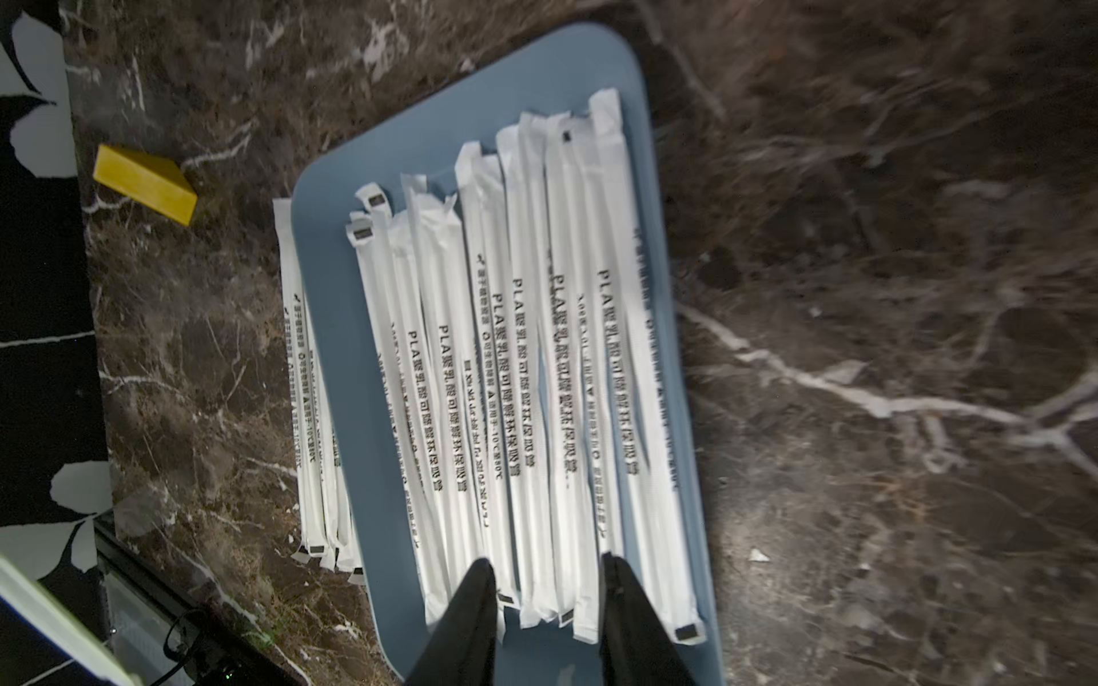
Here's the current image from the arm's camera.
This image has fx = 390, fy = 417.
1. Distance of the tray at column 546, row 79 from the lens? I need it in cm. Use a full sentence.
Measured from the camera, the tray at column 546, row 79 is 16 centimeters away.
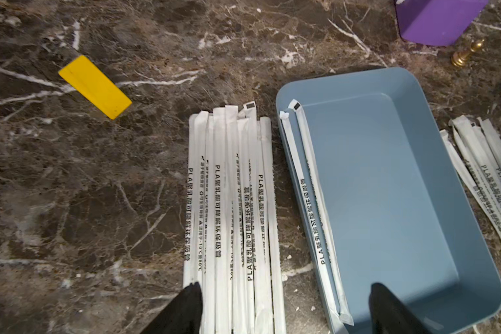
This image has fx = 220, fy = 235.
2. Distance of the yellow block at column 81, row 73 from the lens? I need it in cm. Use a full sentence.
Measured from the camera, the yellow block at column 81, row 73 is 23 centimeters away.
